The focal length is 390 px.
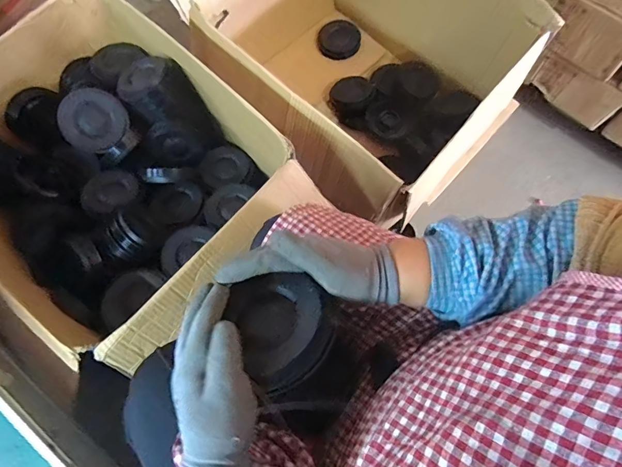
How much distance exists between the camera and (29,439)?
48.1cm

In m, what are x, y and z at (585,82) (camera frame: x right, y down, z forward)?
(0.887, -0.487, 1.265)

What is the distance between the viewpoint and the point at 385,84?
3.507 ft

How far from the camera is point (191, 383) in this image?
0.309 m

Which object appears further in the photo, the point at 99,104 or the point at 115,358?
the point at 99,104

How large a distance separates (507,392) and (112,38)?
1.002 meters

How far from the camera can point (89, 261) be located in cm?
68.6

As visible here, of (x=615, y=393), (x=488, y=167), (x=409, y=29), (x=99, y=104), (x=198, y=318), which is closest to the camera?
(x=615, y=393)

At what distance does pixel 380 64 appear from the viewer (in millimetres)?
1067

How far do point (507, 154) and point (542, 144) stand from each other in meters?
0.141

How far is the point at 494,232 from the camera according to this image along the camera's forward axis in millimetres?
359

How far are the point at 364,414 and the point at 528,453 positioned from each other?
0.562 ft

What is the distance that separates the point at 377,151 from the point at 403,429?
32.04 inches

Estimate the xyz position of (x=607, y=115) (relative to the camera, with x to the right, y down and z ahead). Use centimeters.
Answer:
(99.1, -39.2, 130.7)

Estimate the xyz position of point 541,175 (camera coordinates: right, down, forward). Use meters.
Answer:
(0.855, -0.214, 1.452)

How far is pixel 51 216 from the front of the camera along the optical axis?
76.7 cm

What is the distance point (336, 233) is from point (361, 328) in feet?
0.377

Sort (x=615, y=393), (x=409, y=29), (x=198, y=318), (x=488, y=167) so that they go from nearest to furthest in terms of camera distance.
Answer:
1. (x=615, y=393)
2. (x=198, y=318)
3. (x=409, y=29)
4. (x=488, y=167)

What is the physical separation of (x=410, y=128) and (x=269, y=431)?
864 mm

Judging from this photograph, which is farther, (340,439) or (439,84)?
(439,84)

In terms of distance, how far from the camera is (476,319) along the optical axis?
35.8cm

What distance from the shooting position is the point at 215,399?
0.293 metres

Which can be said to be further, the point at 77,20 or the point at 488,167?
the point at 488,167
